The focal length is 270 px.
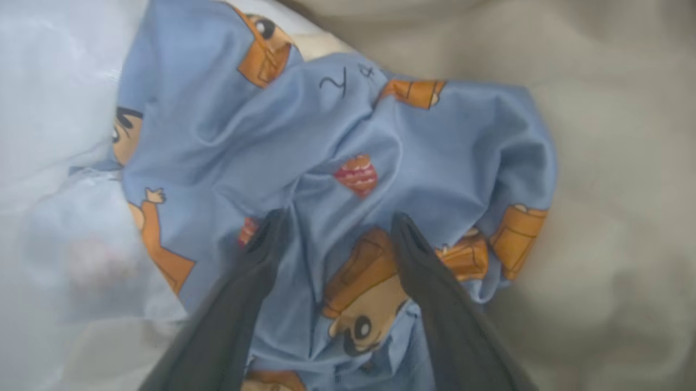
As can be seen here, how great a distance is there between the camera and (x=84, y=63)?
10.3cm

